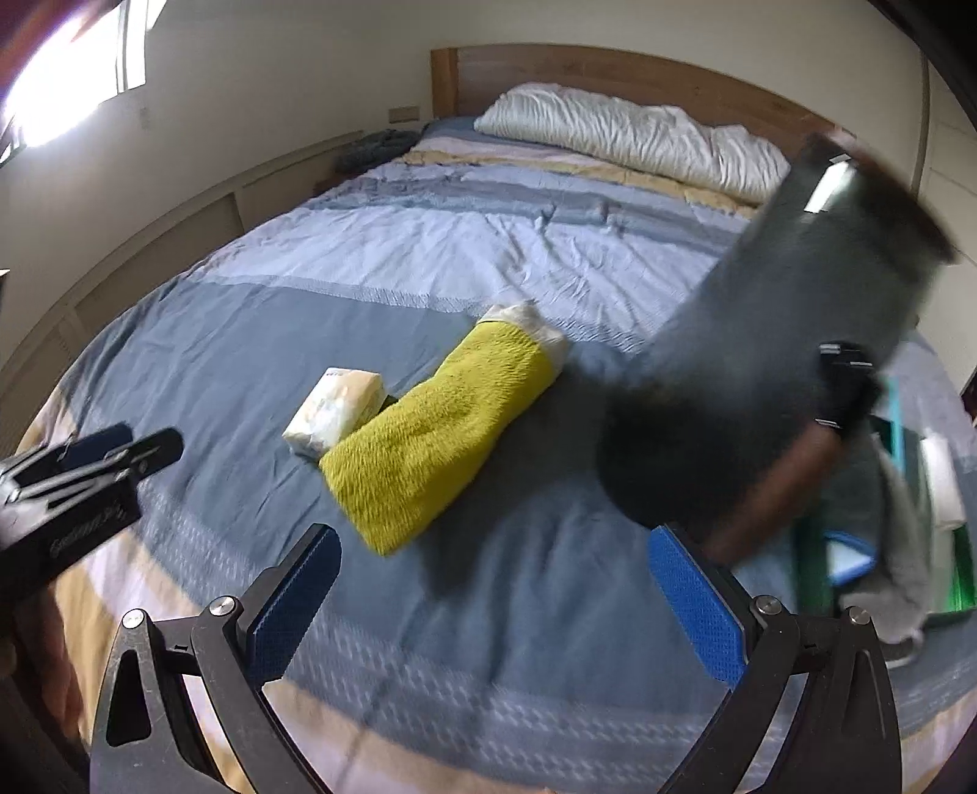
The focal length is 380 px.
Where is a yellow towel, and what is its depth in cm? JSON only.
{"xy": [391, 475], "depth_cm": 19.1}
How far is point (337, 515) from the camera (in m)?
0.22
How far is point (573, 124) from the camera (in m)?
0.89
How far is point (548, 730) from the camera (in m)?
0.14
